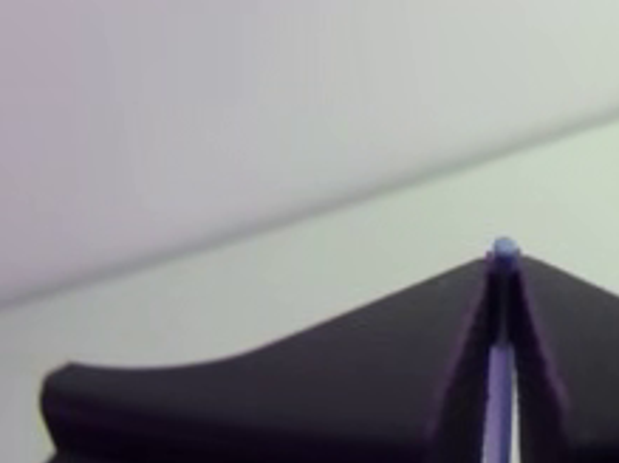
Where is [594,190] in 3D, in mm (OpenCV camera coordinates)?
(346, -45, 727)

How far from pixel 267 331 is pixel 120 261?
8.51 inches

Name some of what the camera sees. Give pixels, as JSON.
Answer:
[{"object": "stick", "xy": [504, 258]}]

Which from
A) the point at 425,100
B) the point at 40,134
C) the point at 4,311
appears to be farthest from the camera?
the point at 425,100

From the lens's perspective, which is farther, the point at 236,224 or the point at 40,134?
the point at 236,224

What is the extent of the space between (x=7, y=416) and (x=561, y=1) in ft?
2.662

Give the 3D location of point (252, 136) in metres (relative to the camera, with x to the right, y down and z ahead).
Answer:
(-0.064, -0.102, 0.707)

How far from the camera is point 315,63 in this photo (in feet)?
2.251

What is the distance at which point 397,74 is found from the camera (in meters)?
0.727

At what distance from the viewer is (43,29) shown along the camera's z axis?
1.868 ft

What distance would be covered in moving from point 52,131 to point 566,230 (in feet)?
1.851

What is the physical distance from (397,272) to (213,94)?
0.266 metres

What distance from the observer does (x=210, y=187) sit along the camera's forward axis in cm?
72.1

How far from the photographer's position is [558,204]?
71.7 cm

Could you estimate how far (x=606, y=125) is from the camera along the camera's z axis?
856mm

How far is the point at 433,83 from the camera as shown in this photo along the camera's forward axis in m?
0.748

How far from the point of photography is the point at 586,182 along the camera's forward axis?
744 mm

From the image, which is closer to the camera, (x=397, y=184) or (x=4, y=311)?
(x=4, y=311)
